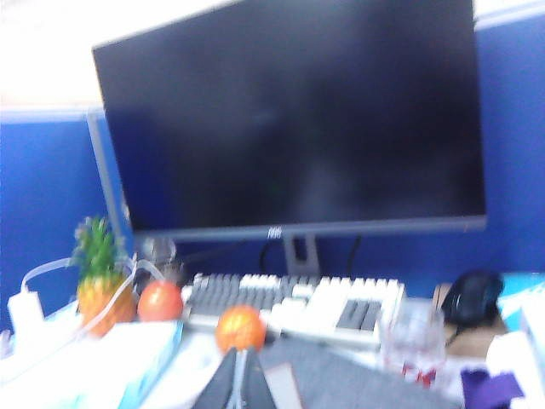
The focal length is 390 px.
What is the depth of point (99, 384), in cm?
51.4
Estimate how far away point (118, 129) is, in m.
0.714
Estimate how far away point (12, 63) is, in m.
1.462
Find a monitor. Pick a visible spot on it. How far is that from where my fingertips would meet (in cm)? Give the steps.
Where the fingertips would meet: pixel (241, 354), depth ≈ 9.6 cm
Monitor: pixel (289, 120), depth ≈ 58.1 cm
Ahead = object depth − fingertip depth = 58.1 − 9.6 = 48.5 cm
Right of the fingertips ≈ 2.8 cm
Down from the fingertips ≈ -16.1 cm
Total distance = √(ahead² + right² + down²) = √(48.5² + 2.8² + (-16.1)²) = 51.2 cm
